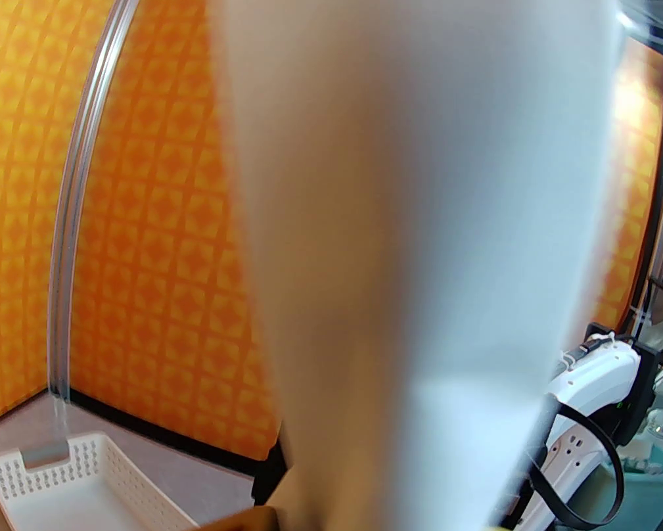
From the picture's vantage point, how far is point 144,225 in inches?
27.68

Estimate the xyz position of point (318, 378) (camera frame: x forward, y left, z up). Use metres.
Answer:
(0.054, 0.002, -0.014)

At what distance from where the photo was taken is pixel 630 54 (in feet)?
1.804

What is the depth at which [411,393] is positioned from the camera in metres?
0.045

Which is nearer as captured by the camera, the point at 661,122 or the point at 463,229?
the point at 463,229

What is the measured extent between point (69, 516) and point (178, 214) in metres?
0.502

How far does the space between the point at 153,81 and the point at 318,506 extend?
768mm

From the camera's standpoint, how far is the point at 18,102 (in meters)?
0.502

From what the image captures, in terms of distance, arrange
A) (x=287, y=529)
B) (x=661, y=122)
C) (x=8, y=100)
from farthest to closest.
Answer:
(x=661, y=122)
(x=8, y=100)
(x=287, y=529)

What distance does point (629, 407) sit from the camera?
1.155 feet

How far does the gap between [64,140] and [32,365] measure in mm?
426

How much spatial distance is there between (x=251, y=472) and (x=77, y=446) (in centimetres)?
34.4

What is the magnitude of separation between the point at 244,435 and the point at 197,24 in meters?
0.727

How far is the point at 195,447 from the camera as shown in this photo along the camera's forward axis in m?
0.744

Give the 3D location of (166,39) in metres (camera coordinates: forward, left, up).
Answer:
(0.652, 0.285, 0.402)

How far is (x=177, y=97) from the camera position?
0.667 metres

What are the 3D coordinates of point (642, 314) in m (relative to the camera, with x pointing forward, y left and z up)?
(0.569, -0.500, -0.068)

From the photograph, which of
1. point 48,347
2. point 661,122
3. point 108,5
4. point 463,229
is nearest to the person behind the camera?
point 463,229

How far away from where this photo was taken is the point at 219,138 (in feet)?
2.195

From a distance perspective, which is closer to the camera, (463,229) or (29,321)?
(463,229)

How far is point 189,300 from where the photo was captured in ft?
2.329

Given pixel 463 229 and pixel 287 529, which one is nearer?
pixel 463 229
